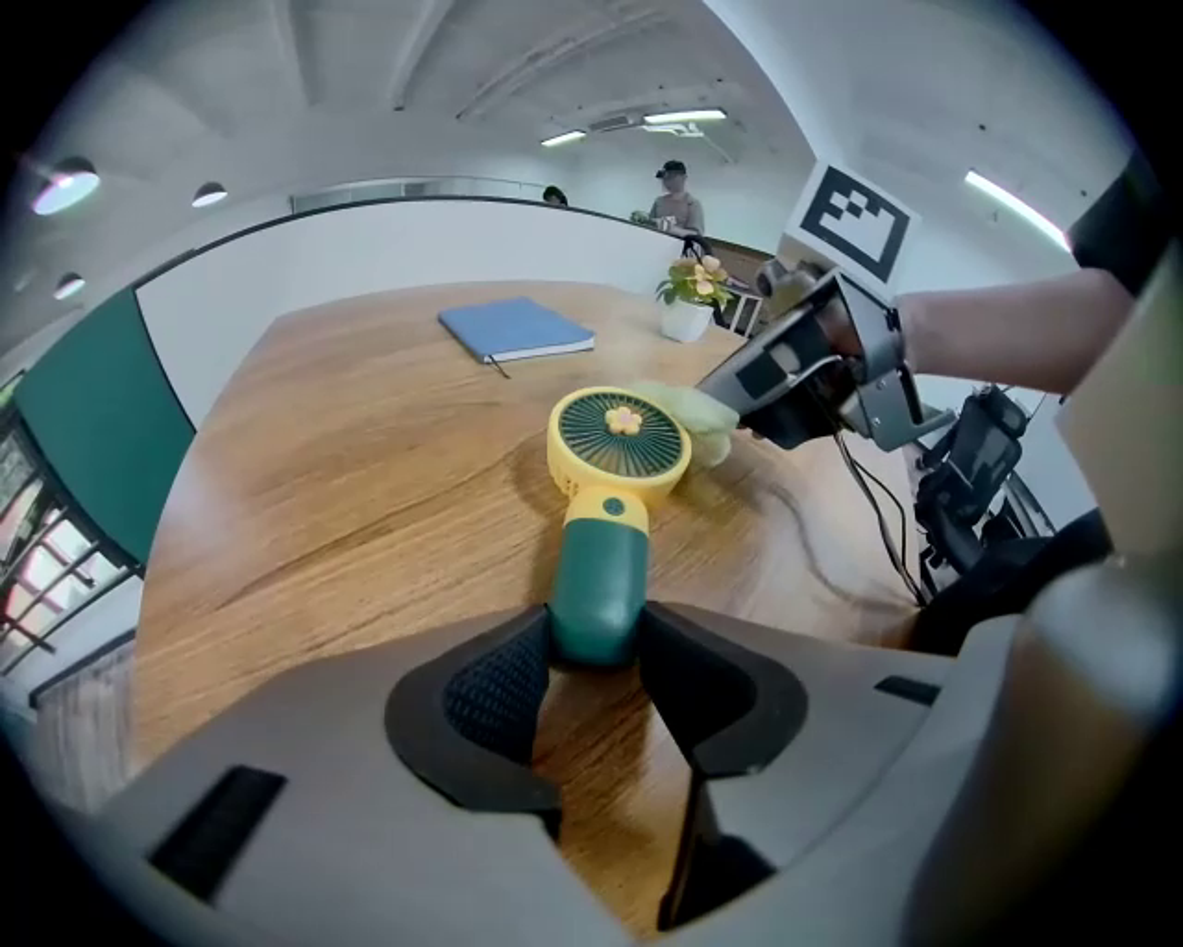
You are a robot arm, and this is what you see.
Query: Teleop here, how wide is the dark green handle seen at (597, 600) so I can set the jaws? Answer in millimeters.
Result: Approximately 34mm.
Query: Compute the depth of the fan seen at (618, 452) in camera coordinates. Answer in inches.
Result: Approximately 5.0in.
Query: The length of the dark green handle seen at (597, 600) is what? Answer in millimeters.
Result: Approximately 54mm.
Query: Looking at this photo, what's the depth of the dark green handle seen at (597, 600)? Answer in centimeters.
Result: Approximately 9.6cm.
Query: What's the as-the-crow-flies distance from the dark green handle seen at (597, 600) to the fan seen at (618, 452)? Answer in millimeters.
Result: Approximately 64mm.
